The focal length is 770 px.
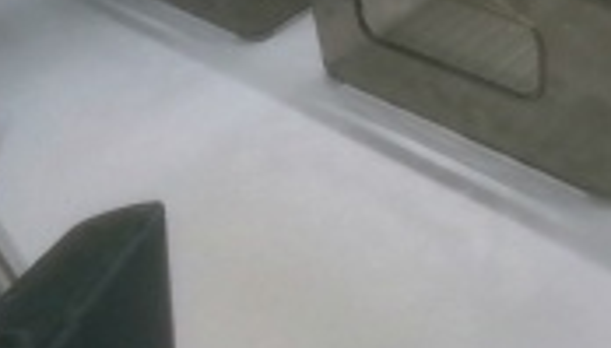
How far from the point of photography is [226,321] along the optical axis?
0.247 meters

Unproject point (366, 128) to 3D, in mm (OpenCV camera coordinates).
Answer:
(25, -18, 310)

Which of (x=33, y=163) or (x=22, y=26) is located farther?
(x=22, y=26)

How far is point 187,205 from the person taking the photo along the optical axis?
0.961 ft

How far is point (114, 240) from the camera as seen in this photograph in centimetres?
8.7

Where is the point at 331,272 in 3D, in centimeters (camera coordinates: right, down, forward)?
(0.9, 3.3, 25.4)

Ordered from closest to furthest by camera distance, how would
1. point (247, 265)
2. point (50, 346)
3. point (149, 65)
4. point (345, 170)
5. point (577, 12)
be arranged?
point (50, 346) → point (577, 12) → point (247, 265) → point (345, 170) → point (149, 65)

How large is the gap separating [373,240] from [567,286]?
6.6 cm

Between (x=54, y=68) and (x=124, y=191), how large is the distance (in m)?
0.115

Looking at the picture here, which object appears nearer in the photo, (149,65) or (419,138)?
(419,138)

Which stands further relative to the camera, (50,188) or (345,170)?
(50,188)

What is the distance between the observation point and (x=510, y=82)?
11.16 inches

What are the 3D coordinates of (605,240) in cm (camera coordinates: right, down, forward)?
(9.9, 2.2, 24.4)

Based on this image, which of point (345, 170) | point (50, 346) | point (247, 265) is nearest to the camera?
point (50, 346)

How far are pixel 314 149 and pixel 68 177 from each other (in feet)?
0.334

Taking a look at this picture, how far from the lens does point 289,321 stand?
24.2cm

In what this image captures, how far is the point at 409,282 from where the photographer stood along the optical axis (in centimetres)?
24.5

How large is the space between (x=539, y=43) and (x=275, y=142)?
11.8 cm

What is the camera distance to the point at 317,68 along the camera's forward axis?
34.9cm

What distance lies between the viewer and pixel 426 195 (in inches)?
10.82

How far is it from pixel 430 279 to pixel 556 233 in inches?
1.81

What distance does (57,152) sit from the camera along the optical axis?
13.14 inches

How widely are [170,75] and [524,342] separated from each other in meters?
0.216
